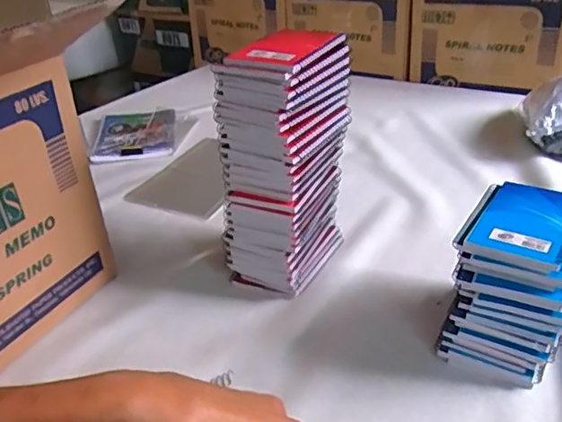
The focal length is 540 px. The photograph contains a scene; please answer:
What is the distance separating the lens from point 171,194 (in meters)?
0.991

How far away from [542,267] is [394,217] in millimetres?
344

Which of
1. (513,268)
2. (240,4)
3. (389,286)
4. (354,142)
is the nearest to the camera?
(513,268)

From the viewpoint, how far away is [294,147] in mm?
564

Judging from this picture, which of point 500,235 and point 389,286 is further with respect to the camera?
point 389,286

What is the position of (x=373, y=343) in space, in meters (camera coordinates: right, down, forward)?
(0.101, 0.144, 0.591)

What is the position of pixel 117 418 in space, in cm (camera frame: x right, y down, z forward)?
(-6.9, 8.7, 22.8)

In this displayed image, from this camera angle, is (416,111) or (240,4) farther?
(240,4)

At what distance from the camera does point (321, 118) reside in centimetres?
59.6

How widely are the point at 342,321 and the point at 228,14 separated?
1.227m

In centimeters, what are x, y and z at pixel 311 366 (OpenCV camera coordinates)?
(3.3, 16.4, 56.9)

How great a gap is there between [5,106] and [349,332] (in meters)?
0.428

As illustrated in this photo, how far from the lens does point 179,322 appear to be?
0.645m

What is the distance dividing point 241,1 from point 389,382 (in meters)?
1.289

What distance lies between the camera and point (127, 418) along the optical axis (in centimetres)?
23.0

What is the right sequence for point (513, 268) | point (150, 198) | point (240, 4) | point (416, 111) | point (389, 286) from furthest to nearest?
point (240, 4) > point (416, 111) > point (150, 198) > point (389, 286) > point (513, 268)

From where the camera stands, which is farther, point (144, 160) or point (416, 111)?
point (416, 111)

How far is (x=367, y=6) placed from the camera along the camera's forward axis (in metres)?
1.331

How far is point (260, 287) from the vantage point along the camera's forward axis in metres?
0.680

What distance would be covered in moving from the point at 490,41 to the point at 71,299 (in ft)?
3.347

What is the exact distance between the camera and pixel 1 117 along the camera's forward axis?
52.9cm

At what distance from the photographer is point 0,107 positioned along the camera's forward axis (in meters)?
0.525

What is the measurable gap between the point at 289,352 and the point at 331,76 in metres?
0.305
